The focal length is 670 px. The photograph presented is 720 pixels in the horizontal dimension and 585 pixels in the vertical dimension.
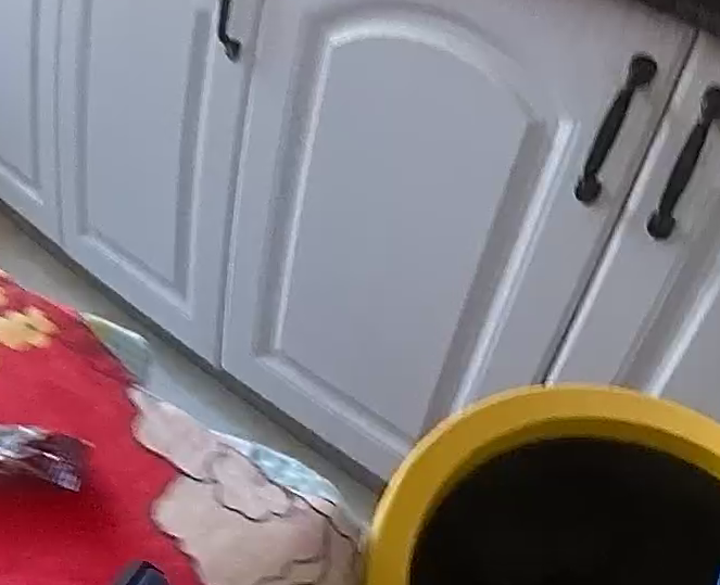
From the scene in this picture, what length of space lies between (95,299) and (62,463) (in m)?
0.976

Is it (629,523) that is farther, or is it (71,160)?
(71,160)

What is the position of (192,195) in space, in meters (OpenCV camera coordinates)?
(-0.208, -0.123, 0.812)

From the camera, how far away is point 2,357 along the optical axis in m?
0.206

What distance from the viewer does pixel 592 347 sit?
0.560 meters

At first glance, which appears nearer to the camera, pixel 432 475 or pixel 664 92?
pixel 432 475

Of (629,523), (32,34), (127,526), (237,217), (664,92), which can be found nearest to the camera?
(127,526)

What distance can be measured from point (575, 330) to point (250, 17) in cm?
44.8

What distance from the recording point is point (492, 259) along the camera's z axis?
59.0cm

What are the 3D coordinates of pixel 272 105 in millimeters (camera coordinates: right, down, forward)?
(-93, -195, 675)

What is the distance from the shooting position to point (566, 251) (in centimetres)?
54.1

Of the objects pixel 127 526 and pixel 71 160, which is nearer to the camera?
pixel 127 526

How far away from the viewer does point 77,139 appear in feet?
3.045

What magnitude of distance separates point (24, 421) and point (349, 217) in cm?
50.5

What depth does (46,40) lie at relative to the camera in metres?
0.893

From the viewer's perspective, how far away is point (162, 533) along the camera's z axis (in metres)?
0.176

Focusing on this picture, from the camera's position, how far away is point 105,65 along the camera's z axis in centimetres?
82.2

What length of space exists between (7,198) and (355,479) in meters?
0.863

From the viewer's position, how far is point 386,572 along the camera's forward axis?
24.1cm

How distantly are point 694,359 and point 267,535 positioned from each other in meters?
0.435

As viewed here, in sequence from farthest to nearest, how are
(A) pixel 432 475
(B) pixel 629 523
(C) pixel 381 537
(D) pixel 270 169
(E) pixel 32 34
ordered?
1. (E) pixel 32 34
2. (D) pixel 270 169
3. (B) pixel 629 523
4. (A) pixel 432 475
5. (C) pixel 381 537

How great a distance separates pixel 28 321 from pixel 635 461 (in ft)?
1.033

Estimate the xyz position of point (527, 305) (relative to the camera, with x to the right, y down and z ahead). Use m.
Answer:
(0.149, 0.010, 0.586)
